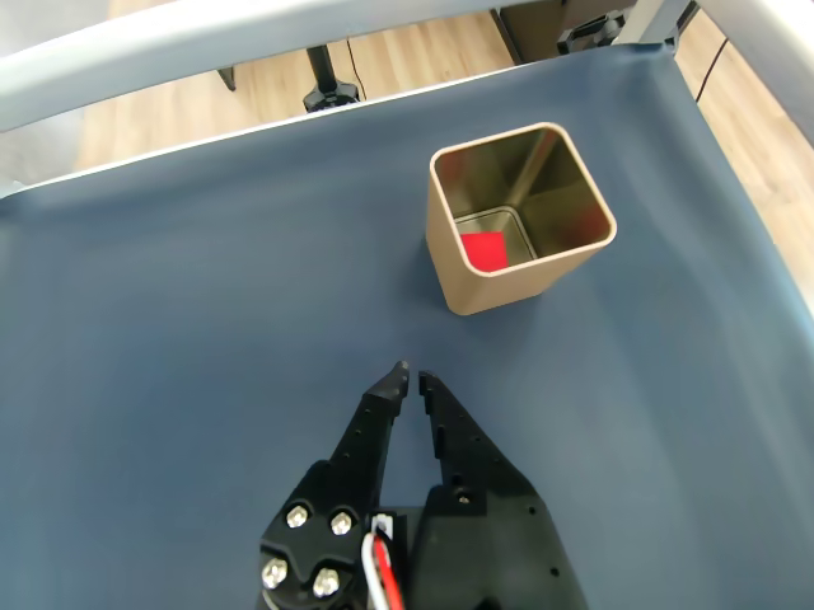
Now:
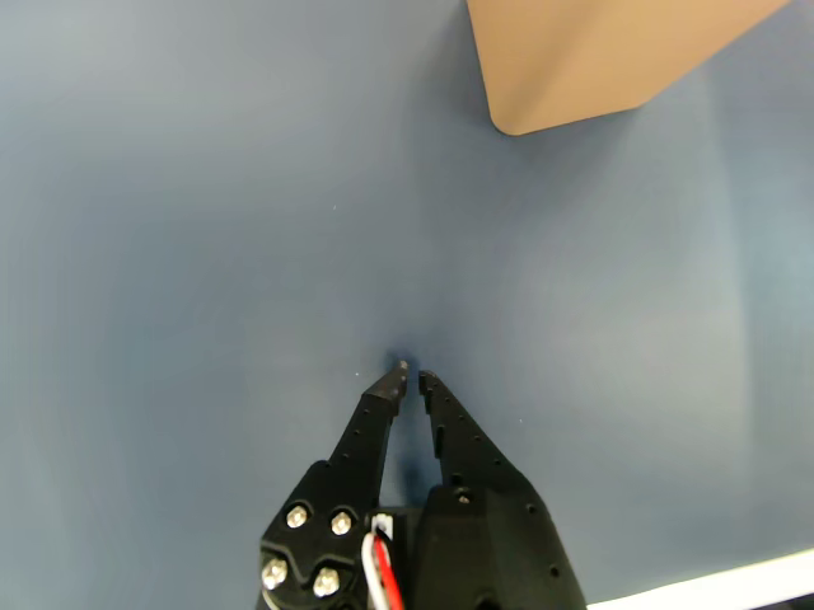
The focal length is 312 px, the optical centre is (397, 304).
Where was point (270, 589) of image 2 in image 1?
on the gripper
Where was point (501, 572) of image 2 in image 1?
on the gripper
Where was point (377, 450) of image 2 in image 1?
on the gripper
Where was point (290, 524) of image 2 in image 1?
on the gripper
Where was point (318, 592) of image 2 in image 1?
on the gripper
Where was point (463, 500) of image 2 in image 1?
on the gripper
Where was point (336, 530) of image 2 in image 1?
on the gripper
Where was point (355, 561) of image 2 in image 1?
on the gripper
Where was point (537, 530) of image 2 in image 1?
on the gripper
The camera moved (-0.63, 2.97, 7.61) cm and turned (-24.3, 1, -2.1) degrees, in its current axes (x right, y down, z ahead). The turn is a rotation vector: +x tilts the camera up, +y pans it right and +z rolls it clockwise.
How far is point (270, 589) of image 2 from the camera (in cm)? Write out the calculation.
In image 1: it moves with the camera, so can't triangulate
Depth by eye: about 6.3 cm
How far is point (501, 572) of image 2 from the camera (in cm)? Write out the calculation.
In image 1: it moves with the camera, so can't triangulate
Depth by eye: about 6.1 cm
